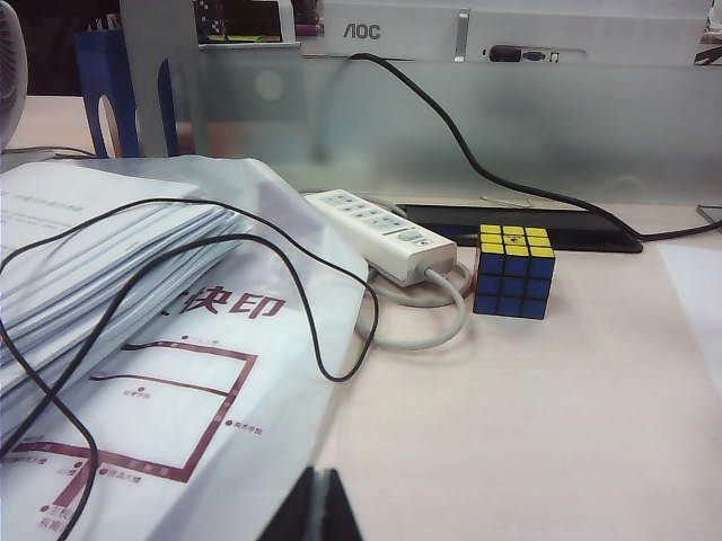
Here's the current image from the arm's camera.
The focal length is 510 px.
From where this photo was taken, how far away is the white power strip? 46.8 centimetres.
How far back from the lens is the coloured puzzle cube? 40.5 centimetres.
Find the true width of the coloured puzzle cube. 5.7 centimetres.
how far away is the plastic bag from the camera in this shot 34.1 centimetres.
